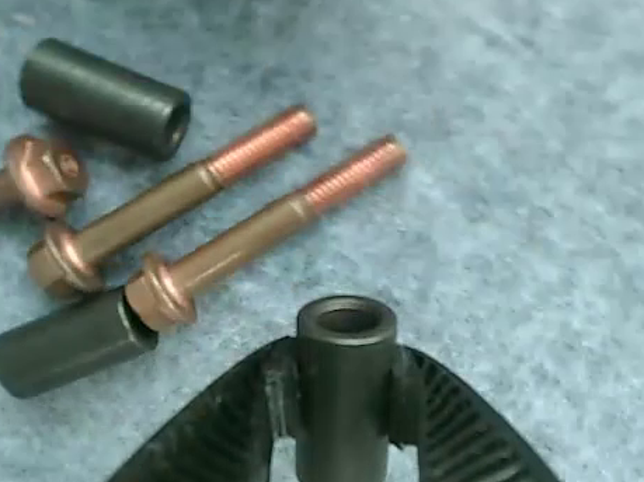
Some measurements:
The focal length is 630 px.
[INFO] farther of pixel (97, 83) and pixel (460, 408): pixel (97, 83)
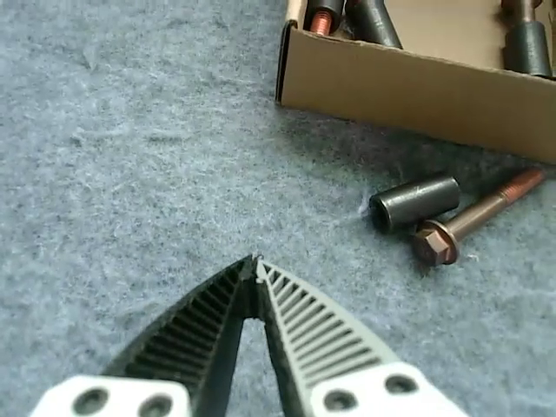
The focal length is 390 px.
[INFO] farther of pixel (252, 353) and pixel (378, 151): pixel (378, 151)
